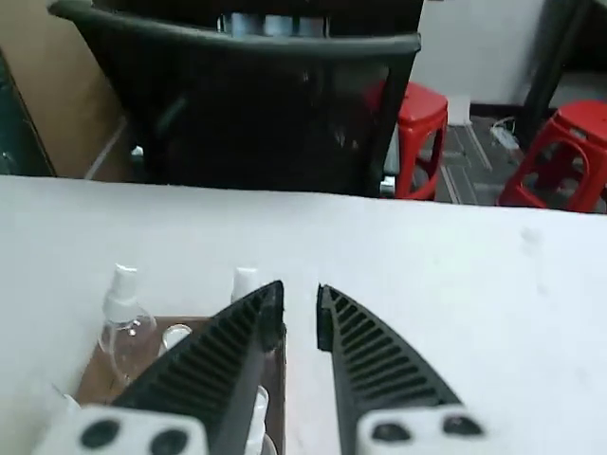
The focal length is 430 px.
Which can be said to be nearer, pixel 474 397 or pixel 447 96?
pixel 474 397

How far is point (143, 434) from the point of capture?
0.072 metres

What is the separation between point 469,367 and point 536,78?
182.1cm

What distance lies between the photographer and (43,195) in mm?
559

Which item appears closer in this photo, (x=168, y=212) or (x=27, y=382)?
(x=27, y=382)

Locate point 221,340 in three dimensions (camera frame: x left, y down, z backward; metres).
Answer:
(0.023, 0.028, -0.106)

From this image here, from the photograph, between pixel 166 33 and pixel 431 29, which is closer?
pixel 166 33

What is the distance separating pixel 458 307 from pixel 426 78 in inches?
67.55

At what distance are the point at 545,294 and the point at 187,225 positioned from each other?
42.5 cm

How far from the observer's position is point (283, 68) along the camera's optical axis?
0.546 meters

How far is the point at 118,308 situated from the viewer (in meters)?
0.295

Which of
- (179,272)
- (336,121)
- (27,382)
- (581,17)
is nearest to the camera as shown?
(27,382)

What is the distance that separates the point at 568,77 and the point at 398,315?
1780mm

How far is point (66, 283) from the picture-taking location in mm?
459

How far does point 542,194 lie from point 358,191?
1172 millimetres

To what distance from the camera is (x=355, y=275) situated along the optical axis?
485 mm

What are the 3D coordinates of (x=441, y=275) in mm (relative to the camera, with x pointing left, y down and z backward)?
(-147, 54, -490)

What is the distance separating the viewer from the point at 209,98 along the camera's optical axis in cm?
62.4

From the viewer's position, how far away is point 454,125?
2.036 metres

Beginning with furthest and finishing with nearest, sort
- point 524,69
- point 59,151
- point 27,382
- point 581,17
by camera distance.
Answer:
point 524,69 > point 581,17 > point 59,151 > point 27,382

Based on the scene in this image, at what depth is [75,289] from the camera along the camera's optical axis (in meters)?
0.453

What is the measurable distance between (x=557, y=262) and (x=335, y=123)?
352mm

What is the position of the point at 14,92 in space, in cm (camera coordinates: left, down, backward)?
(69.6, -31.6, -99.5)
